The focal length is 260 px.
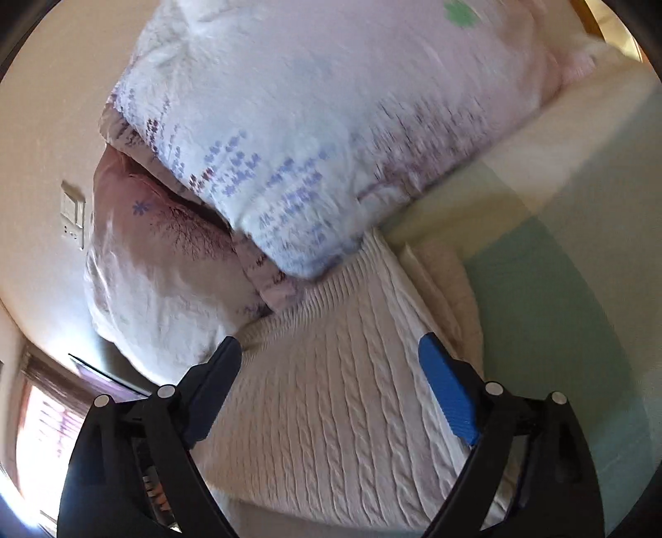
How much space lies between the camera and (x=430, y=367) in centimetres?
9.7

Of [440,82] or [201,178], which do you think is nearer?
[440,82]

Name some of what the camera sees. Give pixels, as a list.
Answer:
- cream cable-knit sweater (331, 397)
- wall switch (72, 215)
- window (41, 430)

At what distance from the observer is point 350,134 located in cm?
17.2

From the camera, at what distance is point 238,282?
32.0 centimetres

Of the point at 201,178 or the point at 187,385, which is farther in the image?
the point at 201,178

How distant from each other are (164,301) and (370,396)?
0.31 metres

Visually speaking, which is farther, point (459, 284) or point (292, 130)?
point (292, 130)

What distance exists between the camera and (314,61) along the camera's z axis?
129mm

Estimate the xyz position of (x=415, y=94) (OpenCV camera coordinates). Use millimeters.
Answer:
(60, -123, 143)

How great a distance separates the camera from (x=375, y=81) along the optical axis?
0.450ft

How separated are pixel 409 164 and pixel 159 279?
12.67 inches

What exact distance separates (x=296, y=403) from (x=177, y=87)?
0.29 meters

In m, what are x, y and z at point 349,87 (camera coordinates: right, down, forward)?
(0.013, -0.123, 0.142)

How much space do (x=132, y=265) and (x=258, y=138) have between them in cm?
24.9

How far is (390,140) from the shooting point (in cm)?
17.4

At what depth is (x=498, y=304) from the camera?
0.12 meters

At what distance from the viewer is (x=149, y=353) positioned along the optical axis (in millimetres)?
380
